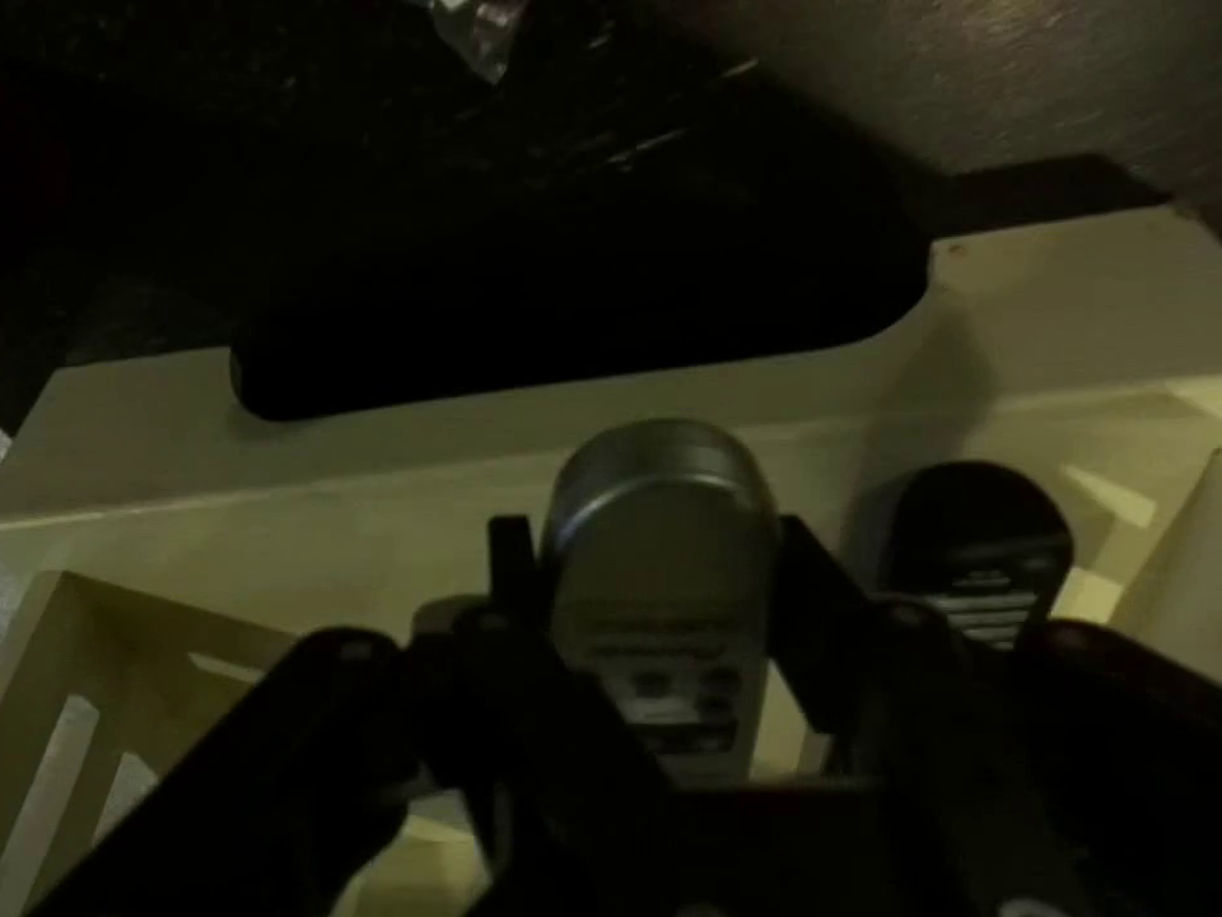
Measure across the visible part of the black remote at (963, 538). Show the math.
Real size ≈ 5.2 cm
Edge pixels: (896, 505), (1060, 587)
Apparent size = sqrt((1060 - 896)^2 + (587 - 505)^2) = 183 px
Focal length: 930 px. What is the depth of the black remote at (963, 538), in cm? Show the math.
Depth = focal length * real size / apparent size = 930 * 5.2 / 183 = 26.4 cm
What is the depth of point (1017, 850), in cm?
7.6
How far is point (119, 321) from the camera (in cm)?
36.3
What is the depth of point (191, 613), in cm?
34.8
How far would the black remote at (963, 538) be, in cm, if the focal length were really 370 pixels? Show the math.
Depth = focal length * real size / apparent size = 370 * 5.2 / 183 = 10.5 cm
